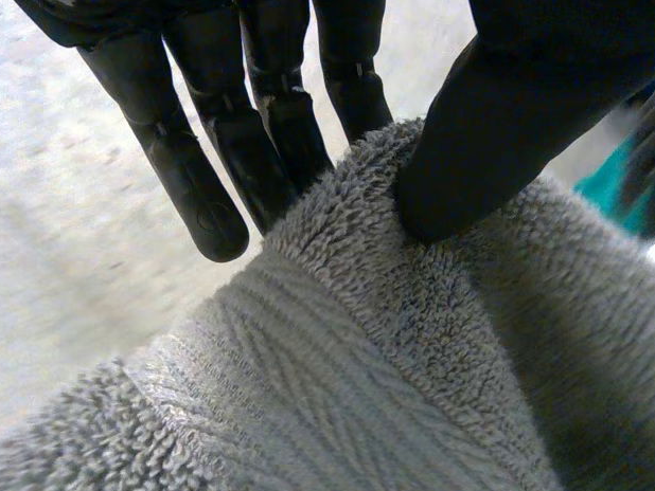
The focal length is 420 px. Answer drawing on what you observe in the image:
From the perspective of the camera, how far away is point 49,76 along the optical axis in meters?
0.643

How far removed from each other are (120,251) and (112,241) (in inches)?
0.69

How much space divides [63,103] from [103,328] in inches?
13.99

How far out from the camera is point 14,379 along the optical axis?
0.500 meters

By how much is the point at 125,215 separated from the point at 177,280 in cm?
12.5

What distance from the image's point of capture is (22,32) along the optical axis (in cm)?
64.9

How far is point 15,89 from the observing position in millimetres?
616

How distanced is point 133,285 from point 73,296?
0.074m

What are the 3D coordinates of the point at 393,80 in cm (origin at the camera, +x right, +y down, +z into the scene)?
(15.7, -39.1, 98.4)

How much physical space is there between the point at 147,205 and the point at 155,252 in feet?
0.250

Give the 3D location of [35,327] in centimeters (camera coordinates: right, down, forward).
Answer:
(-37.0, 10.4, 52.6)

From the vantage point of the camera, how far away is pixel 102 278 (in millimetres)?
578

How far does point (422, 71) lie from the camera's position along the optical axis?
104.2 centimetres

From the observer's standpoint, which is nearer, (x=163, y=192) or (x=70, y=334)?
(x=70, y=334)

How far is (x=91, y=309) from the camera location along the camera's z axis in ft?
1.836

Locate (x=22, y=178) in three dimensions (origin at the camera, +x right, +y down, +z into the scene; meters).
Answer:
(-0.424, -0.094, 0.579)

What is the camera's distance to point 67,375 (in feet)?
1.716

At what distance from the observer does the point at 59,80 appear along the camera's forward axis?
25.50 inches

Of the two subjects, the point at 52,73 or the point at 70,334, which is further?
the point at 52,73

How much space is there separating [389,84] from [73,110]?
654mm
